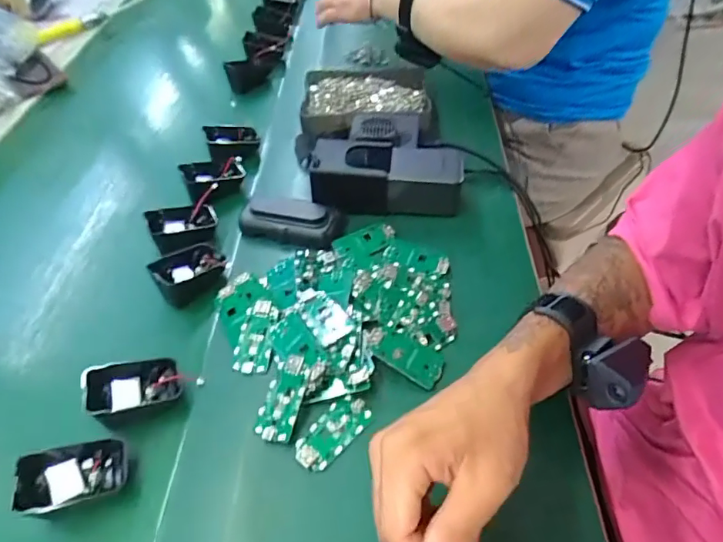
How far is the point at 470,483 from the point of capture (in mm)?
248

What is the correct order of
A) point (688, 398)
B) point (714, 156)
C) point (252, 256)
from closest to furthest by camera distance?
point (714, 156)
point (688, 398)
point (252, 256)

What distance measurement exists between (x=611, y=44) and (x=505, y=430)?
0.689m

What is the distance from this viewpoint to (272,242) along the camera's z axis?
1.694 feet

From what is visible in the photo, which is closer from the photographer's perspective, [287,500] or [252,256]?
[287,500]

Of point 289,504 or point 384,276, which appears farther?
point 384,276

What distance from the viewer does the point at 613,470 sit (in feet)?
1.426

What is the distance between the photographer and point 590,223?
87.5 cm

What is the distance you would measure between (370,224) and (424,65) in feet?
0.985

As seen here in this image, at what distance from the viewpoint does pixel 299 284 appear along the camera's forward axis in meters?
0.450

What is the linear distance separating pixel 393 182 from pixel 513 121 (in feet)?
1.215

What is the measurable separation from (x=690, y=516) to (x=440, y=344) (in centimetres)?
21.8

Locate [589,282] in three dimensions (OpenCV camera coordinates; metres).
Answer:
(0.174, 0.009, 0.377)

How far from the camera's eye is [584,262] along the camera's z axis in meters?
0.406

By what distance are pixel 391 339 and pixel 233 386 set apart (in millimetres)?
136

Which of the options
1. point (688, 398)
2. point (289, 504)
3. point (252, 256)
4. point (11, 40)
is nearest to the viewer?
point (289, 504)

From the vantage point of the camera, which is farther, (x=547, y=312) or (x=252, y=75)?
(x=252, y=75)

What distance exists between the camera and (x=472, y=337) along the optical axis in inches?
17.54

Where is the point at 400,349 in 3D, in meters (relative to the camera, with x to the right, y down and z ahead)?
(0.032, 0.065, 0.407)

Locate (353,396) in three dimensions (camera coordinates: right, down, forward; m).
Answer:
(-0.006, 0.099, 0.390)

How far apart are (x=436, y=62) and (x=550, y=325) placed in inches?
19.26

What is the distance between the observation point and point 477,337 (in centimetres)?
44.8

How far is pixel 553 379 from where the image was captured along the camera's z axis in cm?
33.0
